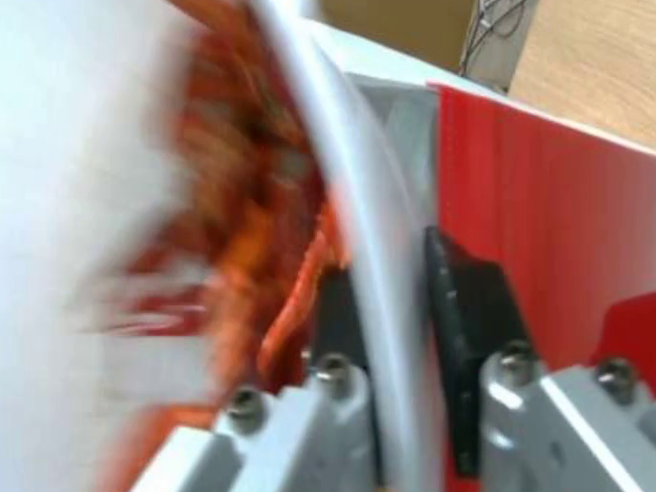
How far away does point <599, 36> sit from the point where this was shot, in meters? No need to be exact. ~0.40m
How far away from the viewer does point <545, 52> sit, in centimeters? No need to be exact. ~45cm
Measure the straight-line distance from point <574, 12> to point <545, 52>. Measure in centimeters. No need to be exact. ~4cm
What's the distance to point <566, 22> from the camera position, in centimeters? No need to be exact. ~43cm
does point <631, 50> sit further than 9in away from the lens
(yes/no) Yes
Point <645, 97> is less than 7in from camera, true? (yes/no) No
